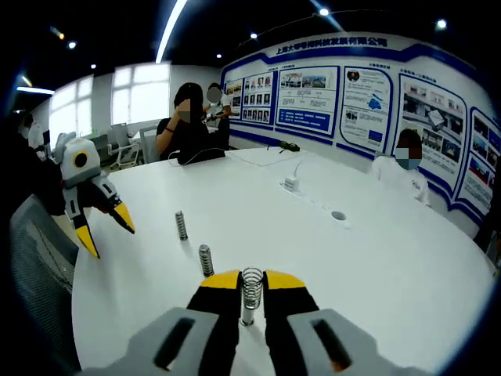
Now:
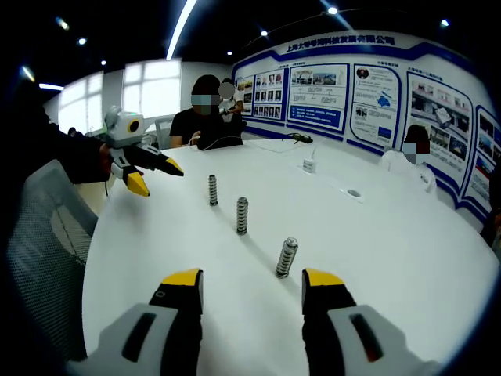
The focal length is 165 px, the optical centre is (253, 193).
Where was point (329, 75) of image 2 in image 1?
[318, 78]
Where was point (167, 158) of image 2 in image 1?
moved
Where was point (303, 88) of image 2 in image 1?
[292, 92]
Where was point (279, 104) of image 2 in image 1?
[268, 108]
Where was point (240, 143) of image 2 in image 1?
[222, 155]
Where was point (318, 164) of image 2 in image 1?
[301, 181]
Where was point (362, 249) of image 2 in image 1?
[339, 290]
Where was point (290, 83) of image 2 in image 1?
[279, 86]
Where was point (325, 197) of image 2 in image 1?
[305, 224]
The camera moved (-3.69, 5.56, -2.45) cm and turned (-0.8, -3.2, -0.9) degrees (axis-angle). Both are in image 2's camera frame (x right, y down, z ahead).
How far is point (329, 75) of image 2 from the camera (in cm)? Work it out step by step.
Same point in image 1: (318, 78)
Lens distortion: too large to triangulate
Depth by eye: about 174.7 cm
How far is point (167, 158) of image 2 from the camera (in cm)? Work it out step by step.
Same point in image 1: it moved, so can't triangulate
Depth by eye: about 28.1 cm
